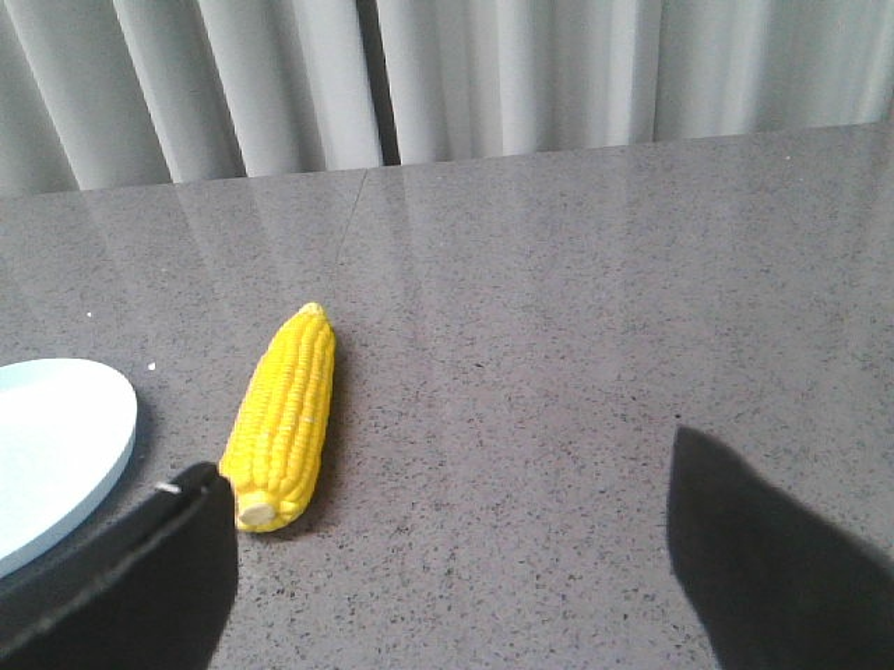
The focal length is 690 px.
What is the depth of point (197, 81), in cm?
73.0
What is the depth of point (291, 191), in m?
0.71
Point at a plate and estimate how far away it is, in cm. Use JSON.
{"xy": [66, 408], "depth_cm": 45.0}
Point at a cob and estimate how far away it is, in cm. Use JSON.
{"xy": [271, 457], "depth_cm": 34.0}
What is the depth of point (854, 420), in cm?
37.7
